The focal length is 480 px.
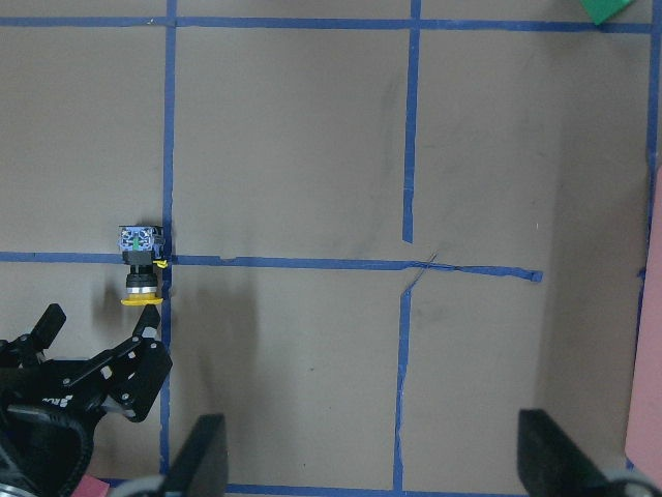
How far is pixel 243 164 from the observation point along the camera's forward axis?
480mm

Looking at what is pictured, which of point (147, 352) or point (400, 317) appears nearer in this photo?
point (147, 352)

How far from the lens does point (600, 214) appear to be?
0.47m

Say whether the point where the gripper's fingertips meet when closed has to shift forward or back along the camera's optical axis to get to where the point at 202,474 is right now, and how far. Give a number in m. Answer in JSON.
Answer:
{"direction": "back", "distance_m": 0.040}

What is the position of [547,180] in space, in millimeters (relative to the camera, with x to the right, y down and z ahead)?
(212, -68, 472)

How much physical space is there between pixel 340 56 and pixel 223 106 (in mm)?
126

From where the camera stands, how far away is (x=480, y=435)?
48.4 cm

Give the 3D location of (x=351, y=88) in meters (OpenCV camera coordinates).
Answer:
(0.019, -0.160, 0.474)

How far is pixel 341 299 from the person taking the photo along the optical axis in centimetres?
48.3

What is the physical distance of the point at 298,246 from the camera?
482 mm

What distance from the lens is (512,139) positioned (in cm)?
47.2

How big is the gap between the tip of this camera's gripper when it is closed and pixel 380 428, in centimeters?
35.0

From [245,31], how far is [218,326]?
0.30 meters

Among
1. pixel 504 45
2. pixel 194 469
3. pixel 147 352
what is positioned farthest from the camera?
pixel 504 45

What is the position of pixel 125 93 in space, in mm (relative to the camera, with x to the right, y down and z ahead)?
(-207, -157, 481)

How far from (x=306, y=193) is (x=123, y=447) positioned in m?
0.32

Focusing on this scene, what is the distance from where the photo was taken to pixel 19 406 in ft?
1.02

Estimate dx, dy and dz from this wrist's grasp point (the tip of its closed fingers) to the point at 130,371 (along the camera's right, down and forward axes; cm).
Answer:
(-16.8, 3.6, 21.1)

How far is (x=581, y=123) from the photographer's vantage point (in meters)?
0.47

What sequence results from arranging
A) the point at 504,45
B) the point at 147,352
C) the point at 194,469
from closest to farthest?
the point at 194,469 → the point at 147,352 → the point at 504,45

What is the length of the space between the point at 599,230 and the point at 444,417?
9.51 inches

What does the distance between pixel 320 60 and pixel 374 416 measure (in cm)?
36.0

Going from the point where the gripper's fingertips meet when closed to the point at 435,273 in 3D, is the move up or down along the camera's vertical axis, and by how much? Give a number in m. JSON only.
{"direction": "up", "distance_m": 0.034}

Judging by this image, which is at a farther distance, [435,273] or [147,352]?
[435,273]

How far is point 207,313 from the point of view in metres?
0.49

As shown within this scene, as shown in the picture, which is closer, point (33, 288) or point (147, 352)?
point (147, 352)

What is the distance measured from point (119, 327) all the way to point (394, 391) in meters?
0.29
